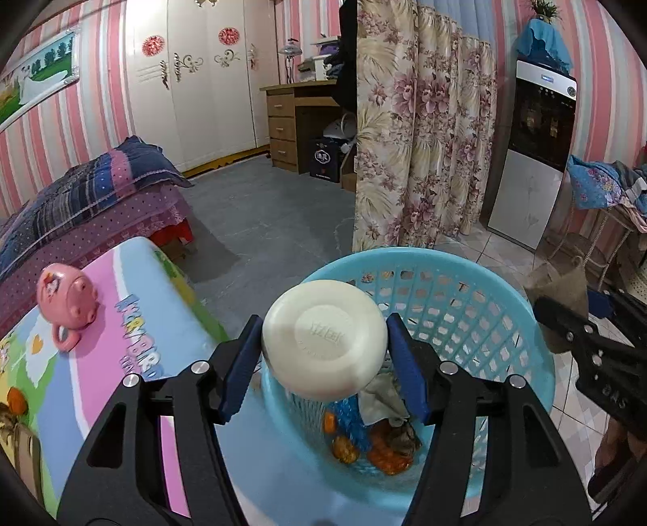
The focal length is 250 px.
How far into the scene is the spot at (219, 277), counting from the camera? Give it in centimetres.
100.3 cm

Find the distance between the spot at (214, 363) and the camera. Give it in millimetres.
75 mm

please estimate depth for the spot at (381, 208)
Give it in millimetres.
667 mm

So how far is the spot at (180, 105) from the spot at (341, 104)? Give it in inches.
61.7 in

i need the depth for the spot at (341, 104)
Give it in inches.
45.7 in

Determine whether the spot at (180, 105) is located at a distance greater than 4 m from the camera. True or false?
False

